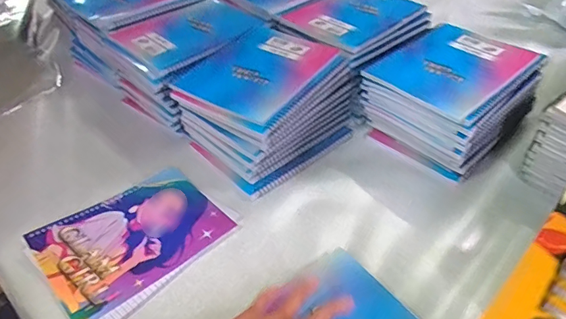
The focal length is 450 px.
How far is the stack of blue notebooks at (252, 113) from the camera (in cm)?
63.0
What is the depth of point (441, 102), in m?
0.57
